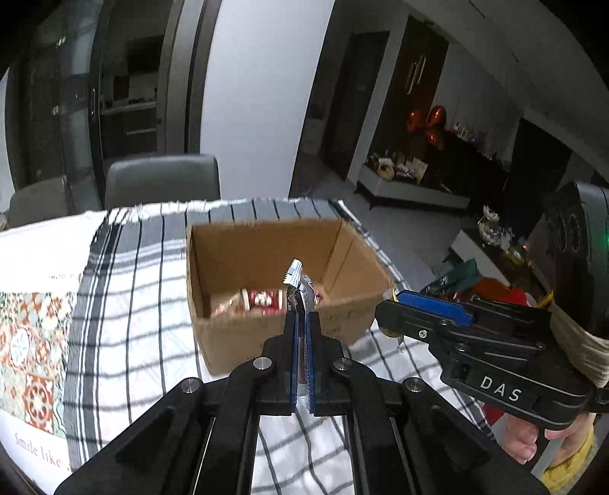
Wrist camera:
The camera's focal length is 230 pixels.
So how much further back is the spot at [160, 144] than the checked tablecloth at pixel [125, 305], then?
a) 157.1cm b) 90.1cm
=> b
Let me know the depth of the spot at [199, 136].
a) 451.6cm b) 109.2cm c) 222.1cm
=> b
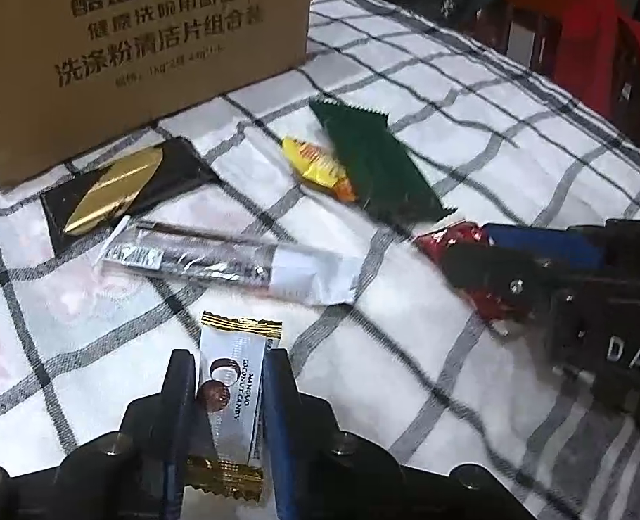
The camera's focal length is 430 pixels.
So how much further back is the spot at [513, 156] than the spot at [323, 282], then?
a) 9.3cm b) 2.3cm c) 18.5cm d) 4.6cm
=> a
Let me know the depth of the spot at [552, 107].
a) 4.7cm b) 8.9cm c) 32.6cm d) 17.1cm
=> c
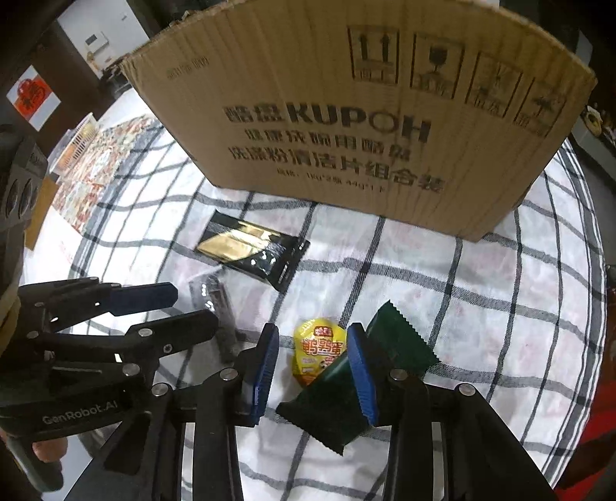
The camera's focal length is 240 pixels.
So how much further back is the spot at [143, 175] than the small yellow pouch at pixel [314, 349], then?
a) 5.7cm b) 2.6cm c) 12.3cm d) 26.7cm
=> c
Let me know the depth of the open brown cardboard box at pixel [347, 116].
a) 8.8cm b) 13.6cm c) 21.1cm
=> a
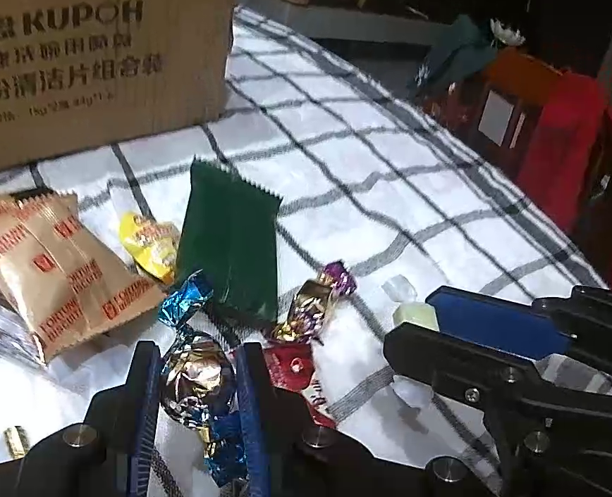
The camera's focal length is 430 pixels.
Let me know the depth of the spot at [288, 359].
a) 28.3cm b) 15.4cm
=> b
